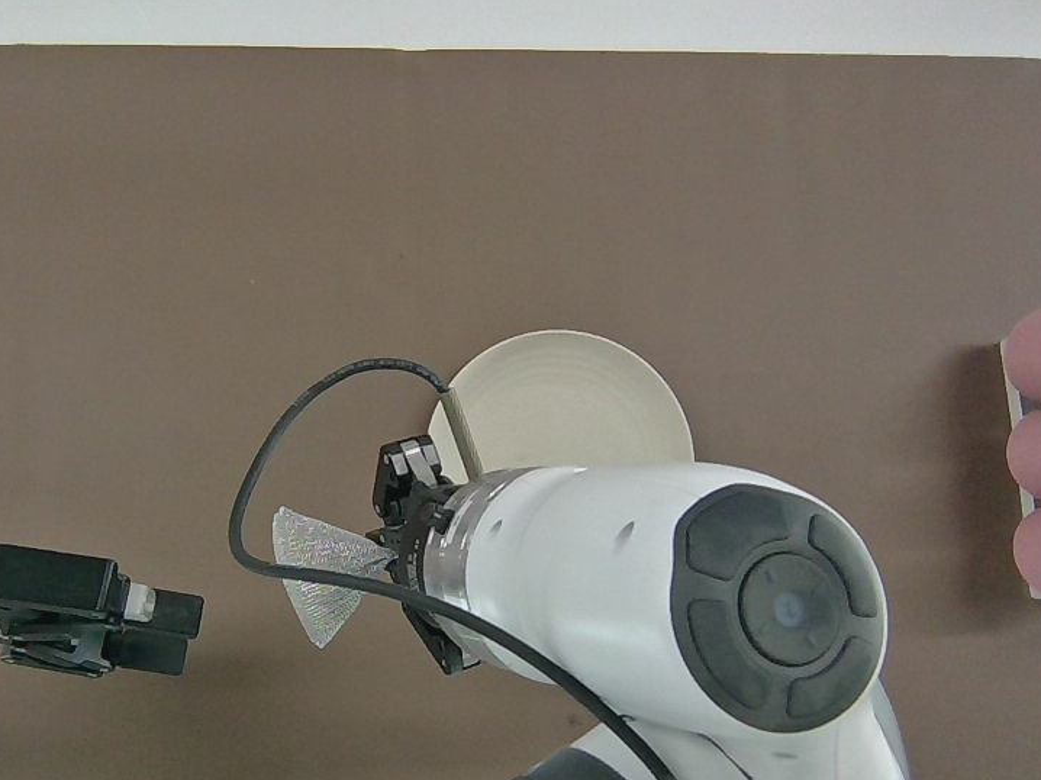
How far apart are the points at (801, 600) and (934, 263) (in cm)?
73.8
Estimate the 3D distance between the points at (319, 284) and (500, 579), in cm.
56.4
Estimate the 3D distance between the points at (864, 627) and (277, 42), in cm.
78.3
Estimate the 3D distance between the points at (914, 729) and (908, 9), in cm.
64.5
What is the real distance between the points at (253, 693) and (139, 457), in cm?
22.5
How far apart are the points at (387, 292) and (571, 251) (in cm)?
16.7
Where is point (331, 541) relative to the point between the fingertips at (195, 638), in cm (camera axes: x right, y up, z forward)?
7.4, 5.2, 2.0
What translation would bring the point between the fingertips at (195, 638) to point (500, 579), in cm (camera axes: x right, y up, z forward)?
14.8, 5.3, -18.4
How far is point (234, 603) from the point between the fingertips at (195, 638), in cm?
30.1
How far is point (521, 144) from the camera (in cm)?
88.8
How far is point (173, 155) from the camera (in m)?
0.889
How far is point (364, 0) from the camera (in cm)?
91.2
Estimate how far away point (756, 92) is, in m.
0.892
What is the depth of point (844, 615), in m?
0.281
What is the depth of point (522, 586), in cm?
33.9
